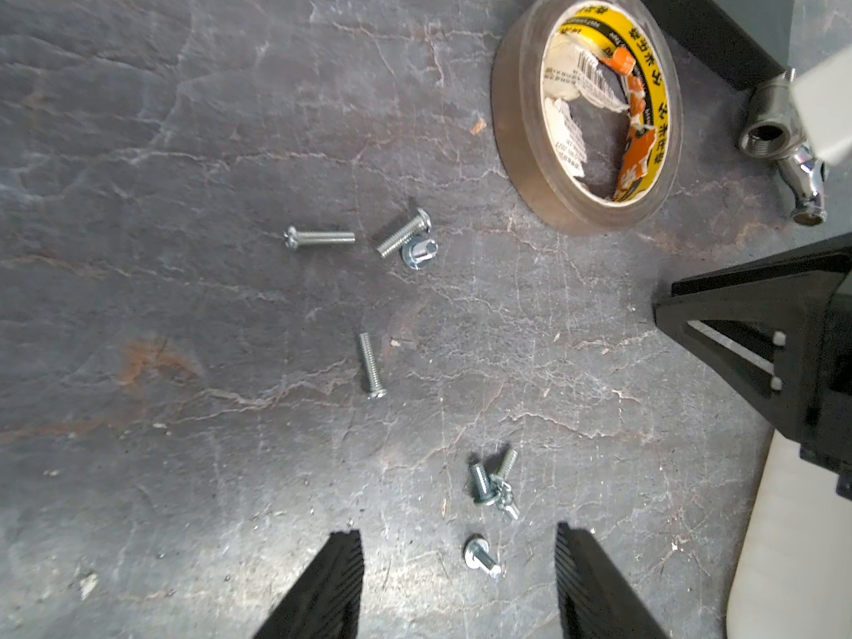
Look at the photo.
tool tip to the tape roll at pixel 587,7, in tool frame
Give it in cm.
right: 5.6, then up: 12.3, then forward: 14.6

